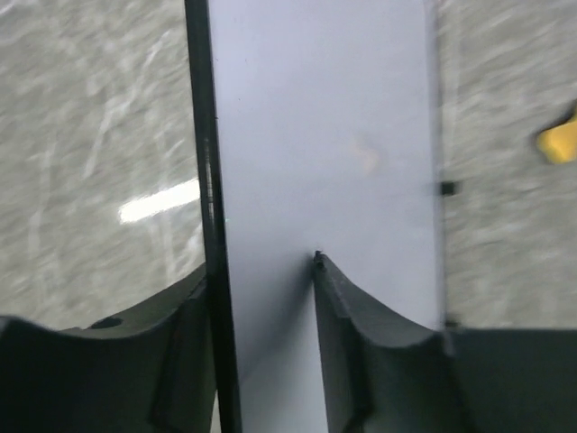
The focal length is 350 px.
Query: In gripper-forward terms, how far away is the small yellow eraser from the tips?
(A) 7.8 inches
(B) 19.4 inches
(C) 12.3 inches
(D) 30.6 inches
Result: (A)
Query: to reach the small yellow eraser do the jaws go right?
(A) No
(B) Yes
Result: (B)
